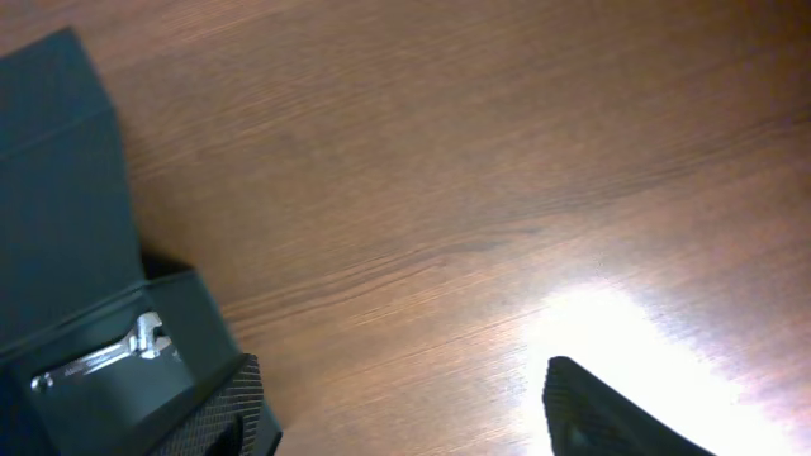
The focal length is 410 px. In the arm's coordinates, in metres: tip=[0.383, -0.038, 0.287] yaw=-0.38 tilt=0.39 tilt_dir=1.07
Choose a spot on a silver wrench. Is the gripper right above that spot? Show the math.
Silver wrench: pixel (142, 343)
Spot straight below the gripper: (387, 251)
Offset right in the picture ≈ -0.227 m
Offset up in the picture ≈ -0.087 m
Picture right, in the arm's axes = (cos(yaw), sin(yaw)) = (cos(-0.38), sin(-0.38)) = (0.929, -0.371)
Picture up, in the arm's axes = (-sin(yaw), cos(yaw)) = (0.371, 0.929)
Move = offset right * picture right + offset up * picture up = -0.227 * (0.929, -0.371) + (-0.087) * (0.371, 0.929) = (-0.243, 0.003) m
Goal = tip + move = (0.383, -0.038) + (-0.243, 0.003) = (0.140, -0.035) m
Length of the move = sqrt((-0.243)^2 + 0.003^2) = 0.243 m
Lined up (within 0.02 m)? 0.243 >= 0.02, so no
